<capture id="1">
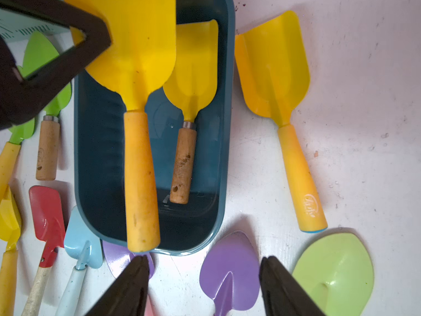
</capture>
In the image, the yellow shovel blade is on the left.
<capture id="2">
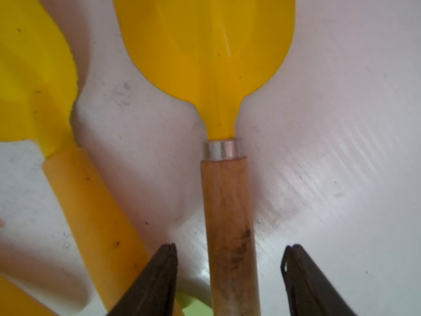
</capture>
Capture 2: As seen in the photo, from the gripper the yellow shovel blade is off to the left.
